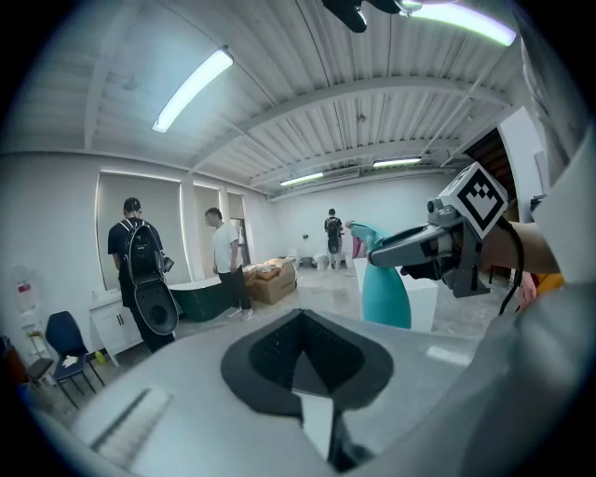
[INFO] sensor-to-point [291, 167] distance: 3.14 m
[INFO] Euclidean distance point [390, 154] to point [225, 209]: 4.22 m
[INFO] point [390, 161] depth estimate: 2.49 m
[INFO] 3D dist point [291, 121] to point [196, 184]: 2.32 m
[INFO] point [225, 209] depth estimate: 3.13 m
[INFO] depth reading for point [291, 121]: 1.74 m
